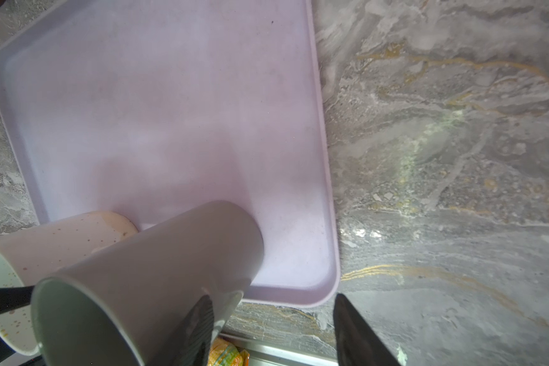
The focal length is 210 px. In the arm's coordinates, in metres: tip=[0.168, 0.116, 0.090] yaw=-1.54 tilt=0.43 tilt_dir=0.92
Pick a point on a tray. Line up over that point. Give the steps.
Tray: pixel (160, 103)
Going straight down, the gripper lands at: (305, 235)
Offset right in the image: about -0.134 m
Offset up in the image: about 0.097 m
Image right, in the arm's axes = (cos(yaw), sin(yaw)) = (cos(-1.54), sin(-1.54)) = (0.031, -1.000)
Image up, in the arm's axes = (-sin(yaw), cos(yaw)) = (1.000, 0.031)
Move = offset right * image right + offset up * image up = -0.134 * (0.031, -1.000) + 0.097 * (1.000, 0.031) = (0.093, 0.137) m
Goal = tip + move = (0.168, 0.116) + (0.093, 0.137) = (0.261, 0.253) m
Distance to move = sqrt(0.093^2 + 0.137^2) = 0.166 m
Already lined up (within 0.02 m)? 0.166 >= 0.02, so no
